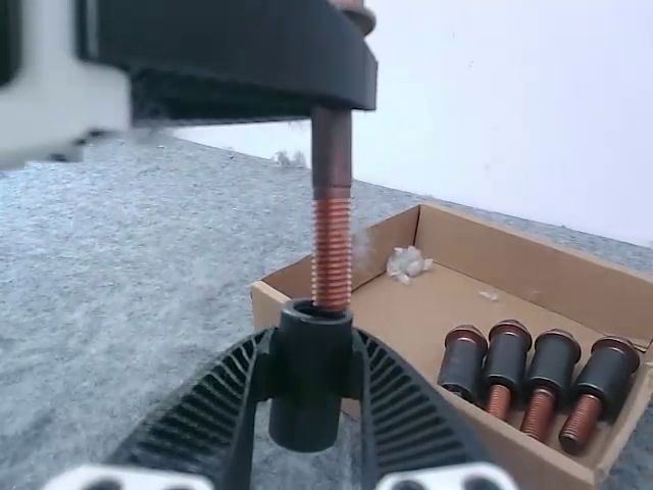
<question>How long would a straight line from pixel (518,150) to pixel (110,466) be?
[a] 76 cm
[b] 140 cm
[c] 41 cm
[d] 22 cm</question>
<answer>c</answer>
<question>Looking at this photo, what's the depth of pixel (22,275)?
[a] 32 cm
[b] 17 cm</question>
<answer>a</answer>
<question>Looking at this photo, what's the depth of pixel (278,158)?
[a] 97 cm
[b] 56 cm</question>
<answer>b</answer>
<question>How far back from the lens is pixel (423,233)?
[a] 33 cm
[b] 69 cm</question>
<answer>a</answer>
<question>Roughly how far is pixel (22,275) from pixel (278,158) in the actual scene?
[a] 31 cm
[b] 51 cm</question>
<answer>a</answer>
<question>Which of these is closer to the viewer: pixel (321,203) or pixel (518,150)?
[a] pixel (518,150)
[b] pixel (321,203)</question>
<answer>b</answer>
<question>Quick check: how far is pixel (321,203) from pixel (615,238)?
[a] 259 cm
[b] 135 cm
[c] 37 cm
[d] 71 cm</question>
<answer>c</answer>
